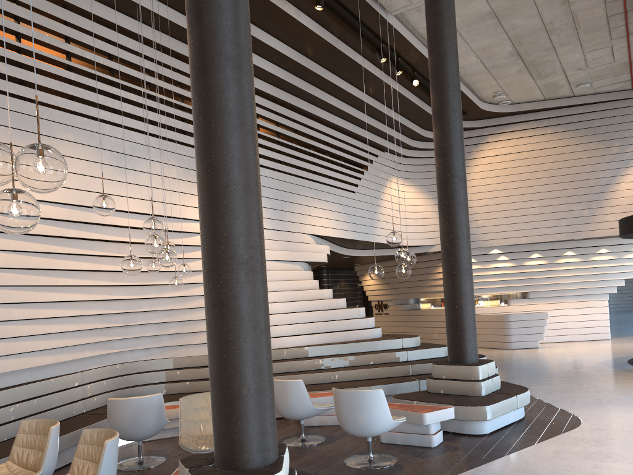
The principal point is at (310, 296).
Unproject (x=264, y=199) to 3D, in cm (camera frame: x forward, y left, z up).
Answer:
(924, 78, 164)

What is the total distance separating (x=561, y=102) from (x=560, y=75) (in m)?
1.62

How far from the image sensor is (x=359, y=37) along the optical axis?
9.27m

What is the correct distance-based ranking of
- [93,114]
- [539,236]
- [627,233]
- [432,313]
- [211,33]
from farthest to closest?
[432,313] > [539,236] > [627,233] > [93,114] > [211,33]

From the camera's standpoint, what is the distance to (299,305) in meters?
8.93

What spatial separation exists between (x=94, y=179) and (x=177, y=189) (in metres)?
1.33

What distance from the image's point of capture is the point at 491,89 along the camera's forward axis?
12.5m

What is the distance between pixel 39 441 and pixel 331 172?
8136 millimetres

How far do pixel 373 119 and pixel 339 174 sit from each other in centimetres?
174

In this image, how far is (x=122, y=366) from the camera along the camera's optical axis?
25.2ft

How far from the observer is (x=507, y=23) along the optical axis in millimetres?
9355

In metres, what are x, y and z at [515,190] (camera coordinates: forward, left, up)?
(14.01, -5.29, 2.72)

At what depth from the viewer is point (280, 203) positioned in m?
9.65

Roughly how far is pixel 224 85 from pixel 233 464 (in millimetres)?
2130

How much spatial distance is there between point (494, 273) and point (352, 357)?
311 inches

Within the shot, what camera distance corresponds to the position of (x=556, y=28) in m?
9.65

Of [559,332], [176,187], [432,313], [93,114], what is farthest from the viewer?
[432,313]

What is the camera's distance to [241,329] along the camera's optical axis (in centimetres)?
306

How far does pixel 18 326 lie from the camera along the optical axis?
19.1ft

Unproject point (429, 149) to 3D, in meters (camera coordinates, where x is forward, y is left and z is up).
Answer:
(14.50, -3.19, 3.91)

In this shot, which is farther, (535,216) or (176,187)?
(535,216)

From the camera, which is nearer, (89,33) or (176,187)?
(89,33)
